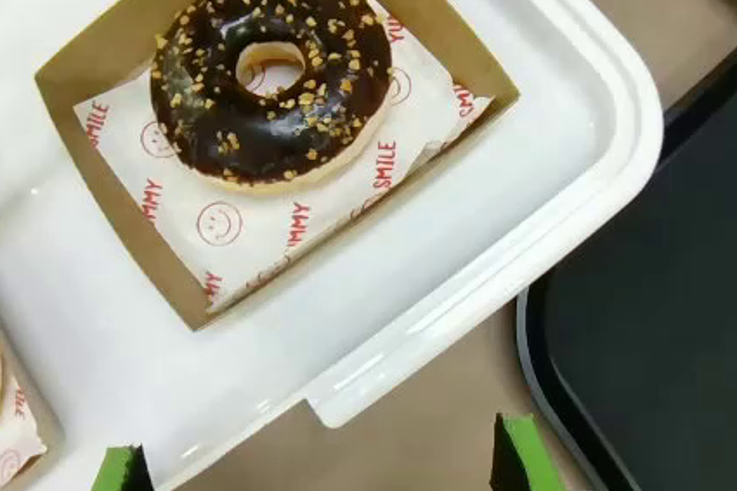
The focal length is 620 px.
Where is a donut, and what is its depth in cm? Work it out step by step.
Pixel: (306, 16)
Edges: (169, 142), (377, 17)
Span in the image = sqrt((377 - 169)^2 + (142 - 17)^2) = 243 px
Physical span ≈ 8.8 cm
Distance = focal length * physical span / span in the image = 620 * 8.8 / 243 = 22.5 cm
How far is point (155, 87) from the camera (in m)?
0.23
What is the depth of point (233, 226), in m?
0.24
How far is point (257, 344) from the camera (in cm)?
24.0
